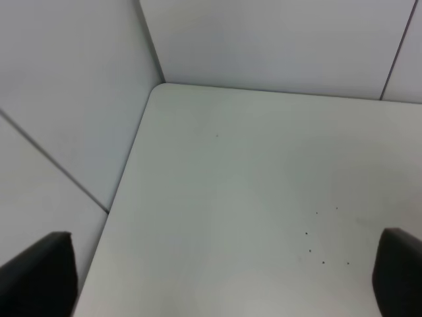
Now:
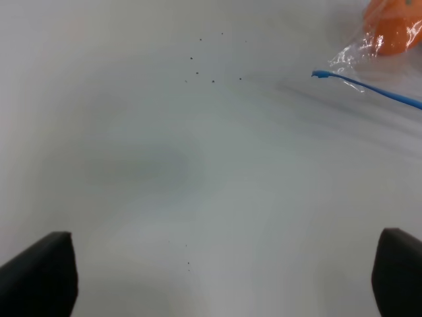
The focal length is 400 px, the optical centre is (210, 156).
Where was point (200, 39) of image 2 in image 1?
[317, 216]
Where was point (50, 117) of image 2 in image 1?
[185, 294]
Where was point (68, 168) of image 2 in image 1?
out of view
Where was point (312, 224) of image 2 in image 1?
out of view
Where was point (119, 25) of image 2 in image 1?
[244, 187]
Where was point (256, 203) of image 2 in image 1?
out of view
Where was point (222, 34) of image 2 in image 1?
[339, 210]
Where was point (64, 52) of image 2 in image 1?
[197, 216]
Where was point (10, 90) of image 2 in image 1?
[155, 256]
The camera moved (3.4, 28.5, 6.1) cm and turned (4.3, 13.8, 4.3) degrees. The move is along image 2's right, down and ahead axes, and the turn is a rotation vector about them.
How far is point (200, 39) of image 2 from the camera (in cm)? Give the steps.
Match in image 1: (317, 216)
Lens distortion: small
Corrected for the turn = (317, 216) rotated by (-4.3, -13.8, -4.3) degrees = (224, 240)
Disparity in y = 240 − 39 = 201 px
Pixels from centre = 240 − 156 = 84 px
Depth = (focal length × move down − pixels from centre × move ahead) / disparity = (400 × 28.5 − 84 × 6.1) / 201 = (11400 − 512.4) / 201 = 10887.6 / 201 = 54.2 cm
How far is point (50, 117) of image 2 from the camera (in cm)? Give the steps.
Match in image 1: (185, 294)
Lens distortion: small
Corrected for the turn = (185, 294) rotated by (-4.3, -13.8, -4.3) degrees = (95, 341)
Disparity in y = 341 − 117 = 224 px
Pixels from centre = 341 − 156 = 185 px
Depth = (focal length × move down − pixels from centre × move ahead) / disparity = (400 × 28.5 − 185 × 6.1) / 224 = (11400 − 1128.5) / 224 = 10271.5 / 224 = 45.9 cm
